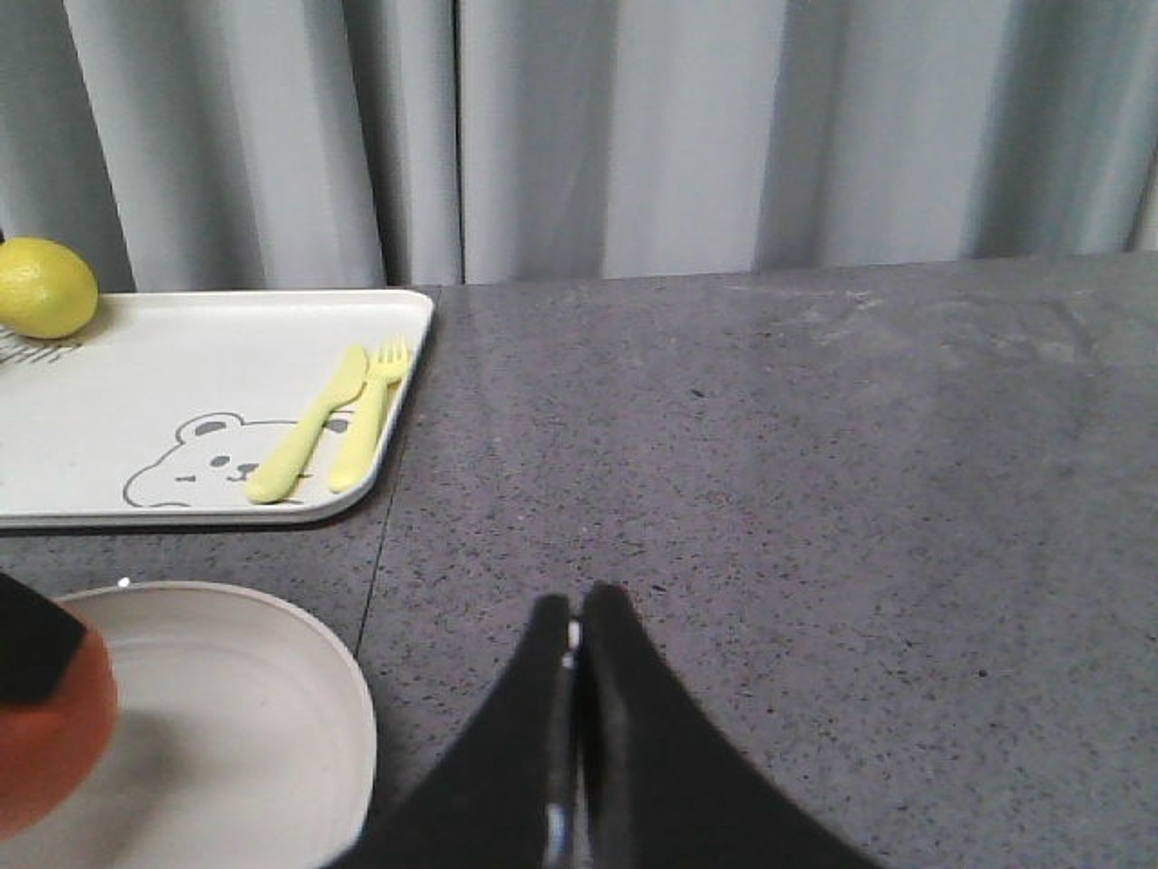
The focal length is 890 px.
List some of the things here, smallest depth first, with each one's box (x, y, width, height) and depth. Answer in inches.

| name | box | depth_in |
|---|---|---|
| orange round object | [0, 628, 118, 212] | 9.4 |
| white plate | [0, 581, 376, 288] | 12.6 |
| white tray | [0, 290, 432, 239] | 20.2 |
| yellow plastic fork | [327, 339, 84, 155] | 21.5 |
| yellow lemon | [0, 237, 98, 102] | 22.5 |

